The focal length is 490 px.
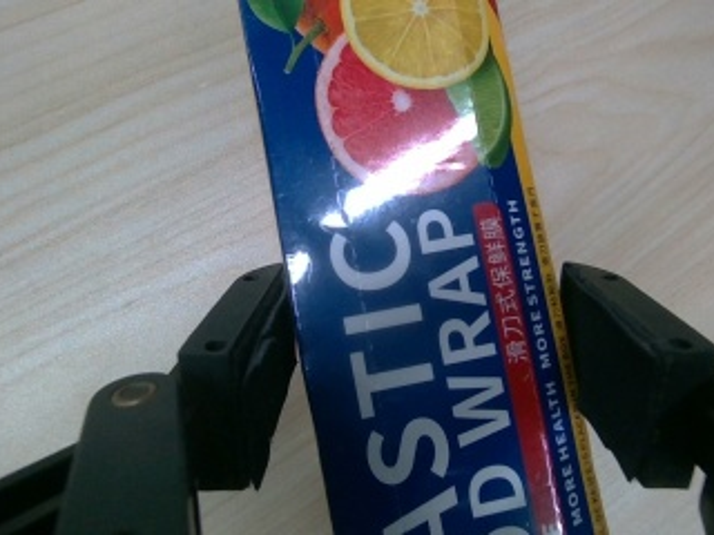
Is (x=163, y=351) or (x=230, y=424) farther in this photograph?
(x=163, y=351)

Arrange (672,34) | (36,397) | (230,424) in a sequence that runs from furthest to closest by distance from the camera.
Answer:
(672,34), (36,397), (230,424)

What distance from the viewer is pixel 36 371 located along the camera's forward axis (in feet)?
0.41

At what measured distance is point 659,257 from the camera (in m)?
0.15

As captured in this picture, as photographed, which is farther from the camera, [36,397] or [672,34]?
[672,34]

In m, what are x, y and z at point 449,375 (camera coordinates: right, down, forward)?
(0.016, 0.019, 0.083)

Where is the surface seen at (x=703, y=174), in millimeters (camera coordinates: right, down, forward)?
(117, -31, 156)

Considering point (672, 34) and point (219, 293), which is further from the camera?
point (672, 34)

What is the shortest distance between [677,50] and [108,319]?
0.20 metres

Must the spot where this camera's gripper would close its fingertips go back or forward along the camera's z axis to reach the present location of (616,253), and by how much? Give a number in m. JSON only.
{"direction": "forward", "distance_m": 0.036}

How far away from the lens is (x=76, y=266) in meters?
0.13

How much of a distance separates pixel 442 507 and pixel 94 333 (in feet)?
0.32

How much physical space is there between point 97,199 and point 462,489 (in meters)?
0.11

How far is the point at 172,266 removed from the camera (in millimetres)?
132

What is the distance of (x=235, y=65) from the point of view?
0.454 ft

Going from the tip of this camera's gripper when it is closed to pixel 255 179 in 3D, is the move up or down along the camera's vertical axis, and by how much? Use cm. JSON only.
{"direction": "up", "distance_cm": 3.2}

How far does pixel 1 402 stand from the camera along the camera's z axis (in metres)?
0.12

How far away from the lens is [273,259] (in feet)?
0.44

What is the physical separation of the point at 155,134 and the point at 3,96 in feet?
0.13

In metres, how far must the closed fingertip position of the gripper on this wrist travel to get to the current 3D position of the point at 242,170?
0.06

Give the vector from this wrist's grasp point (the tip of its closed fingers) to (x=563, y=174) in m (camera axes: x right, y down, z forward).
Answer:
(0.050, -0.037, 0.036)

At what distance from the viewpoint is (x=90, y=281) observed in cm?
12.9

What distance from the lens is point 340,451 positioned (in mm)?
81

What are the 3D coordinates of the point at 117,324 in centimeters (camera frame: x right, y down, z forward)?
(-6.2, 1.5, 12.9)

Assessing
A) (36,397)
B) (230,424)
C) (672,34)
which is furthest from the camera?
(672,34)

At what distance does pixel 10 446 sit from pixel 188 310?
2.10 inches

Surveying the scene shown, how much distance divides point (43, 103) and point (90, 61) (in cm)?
1.7
